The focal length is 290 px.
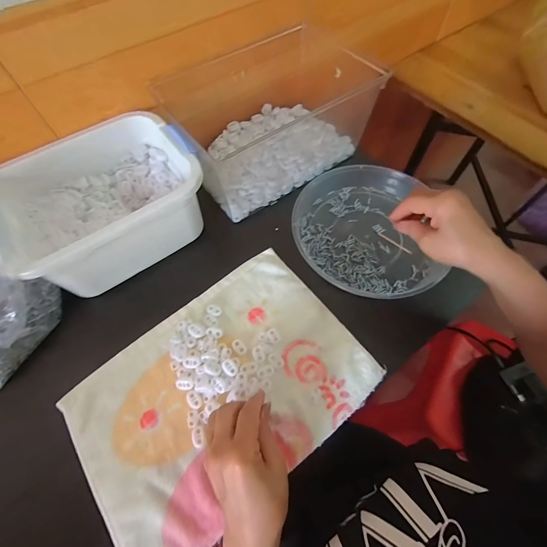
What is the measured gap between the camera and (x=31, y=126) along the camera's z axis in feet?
1.251

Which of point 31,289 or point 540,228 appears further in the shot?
point 540,228

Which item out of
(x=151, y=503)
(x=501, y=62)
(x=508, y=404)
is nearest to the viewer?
(x=151, y=503)

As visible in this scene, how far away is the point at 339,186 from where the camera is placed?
502mm

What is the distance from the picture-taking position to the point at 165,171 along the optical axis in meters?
0.439

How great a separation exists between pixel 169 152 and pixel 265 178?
154 millimetres

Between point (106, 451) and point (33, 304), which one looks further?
point (33, 304)

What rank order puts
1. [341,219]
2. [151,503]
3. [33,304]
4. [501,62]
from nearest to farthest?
[151,503] → [33,304] → [341,219] → [501,62]

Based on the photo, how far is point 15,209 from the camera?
38.2 centimetres

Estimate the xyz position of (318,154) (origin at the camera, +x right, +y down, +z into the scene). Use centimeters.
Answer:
(7.9, -21.0, 51.1)

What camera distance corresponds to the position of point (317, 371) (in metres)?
0.364

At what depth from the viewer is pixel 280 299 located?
40.4 cm

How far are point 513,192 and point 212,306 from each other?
1.699m

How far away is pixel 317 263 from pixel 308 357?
0.455 feet

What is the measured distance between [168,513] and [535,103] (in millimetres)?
1002

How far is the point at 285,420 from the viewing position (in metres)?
0.337

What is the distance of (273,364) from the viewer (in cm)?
36.5

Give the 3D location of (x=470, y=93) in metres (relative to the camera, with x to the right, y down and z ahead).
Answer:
(0.427, -0.389, 0.627)

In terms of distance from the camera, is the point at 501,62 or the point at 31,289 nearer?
the point at 31,289

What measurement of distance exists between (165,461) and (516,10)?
121.1cm

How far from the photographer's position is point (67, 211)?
1.334ft

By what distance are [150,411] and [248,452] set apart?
0.154 meters

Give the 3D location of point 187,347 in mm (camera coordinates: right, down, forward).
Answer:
(-110, 95, 372)
